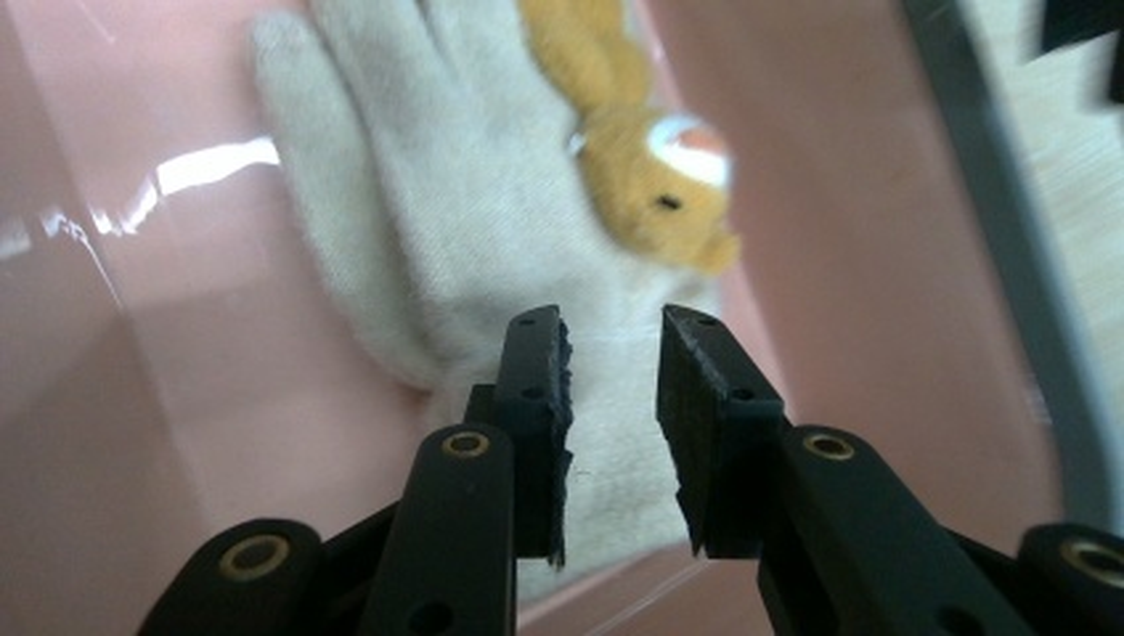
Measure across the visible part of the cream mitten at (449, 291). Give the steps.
True size ~ 5.7 cm
Edge pixels: (366, 344), (588, 204)
Apparent size = sqrt((588 - 366)**2 + (344 - 204)**2) = 262 px
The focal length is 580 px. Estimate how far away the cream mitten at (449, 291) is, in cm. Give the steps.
Depth = focal length * true size / apparent size = 580 * 5.7 / 262 = 12.6 cm
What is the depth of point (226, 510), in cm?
14.0
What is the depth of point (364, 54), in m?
0.13
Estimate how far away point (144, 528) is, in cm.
13.4
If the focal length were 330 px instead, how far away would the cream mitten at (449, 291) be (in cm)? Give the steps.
Depth = focal length * true size / apparent size = 330 * 5.7 / 262 = 7.2 cm
